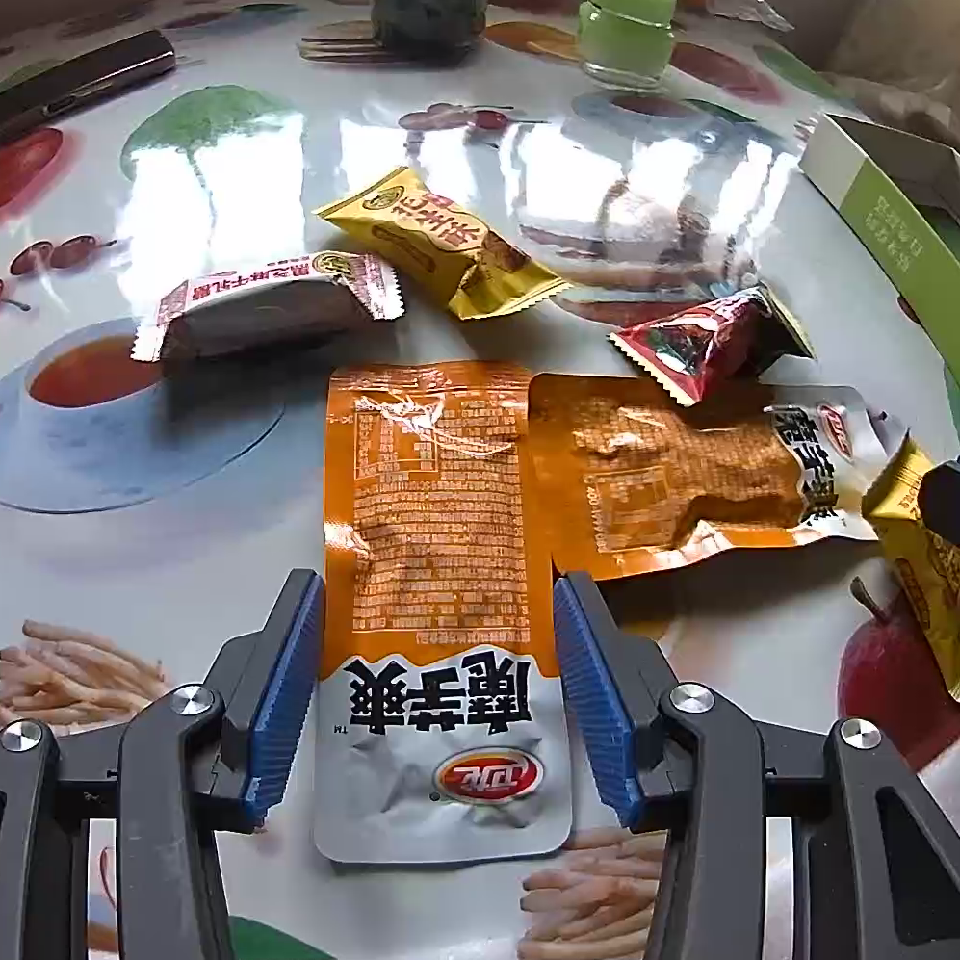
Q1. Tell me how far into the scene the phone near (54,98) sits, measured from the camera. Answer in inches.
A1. It's about 9.5 in away.

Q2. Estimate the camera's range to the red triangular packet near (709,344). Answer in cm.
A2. That's 14.8 cm.

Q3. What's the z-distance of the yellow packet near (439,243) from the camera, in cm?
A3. Close to 16.3 cm.

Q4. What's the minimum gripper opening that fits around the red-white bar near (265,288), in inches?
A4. I'd estimate 0.9 in.

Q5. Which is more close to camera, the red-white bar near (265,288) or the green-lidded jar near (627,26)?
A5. The red-white bar is closer.

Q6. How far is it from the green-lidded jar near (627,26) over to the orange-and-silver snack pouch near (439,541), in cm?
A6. Approximately 28.5 cm.

